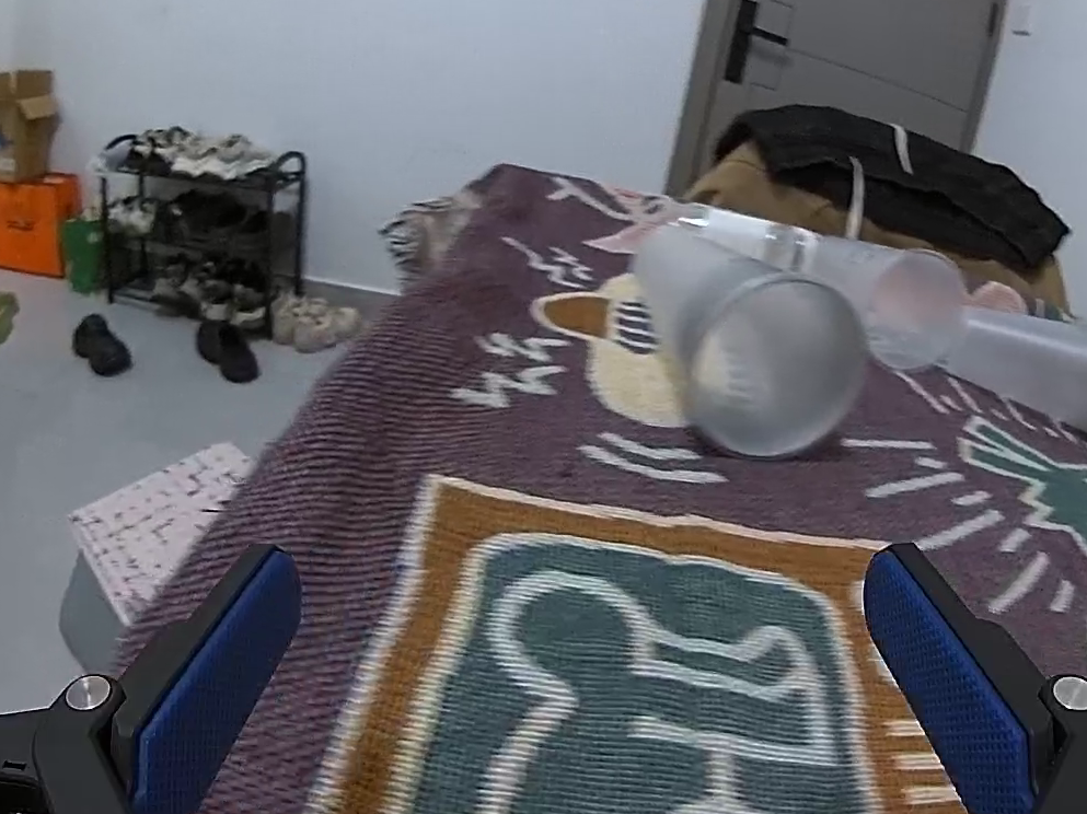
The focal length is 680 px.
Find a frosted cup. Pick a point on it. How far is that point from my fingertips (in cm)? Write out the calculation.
Where the fingertips would meet: pixel (577, 525), depth ~ 13.1 cm
Frosted cup: pixel (764, 347), depth ~ 28.4 cm
Ahead = object depth - fingertip depth = 28.4 - 13.1 = 15.3 cm
Right of the fingertips ~ 8.1 cm
Down from the fingertips ~ -3.6 cm
Distance = sqrt(ahead**2 + right**2 + down**2) = sqrt(15.3**2 + 8.1**2 + (-3.6)**2) = 17.7 cm
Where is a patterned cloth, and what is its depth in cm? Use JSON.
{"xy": [581, 722], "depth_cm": 15.8}
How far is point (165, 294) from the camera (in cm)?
175.3
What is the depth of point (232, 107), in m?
1.719
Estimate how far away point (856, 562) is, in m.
0.237
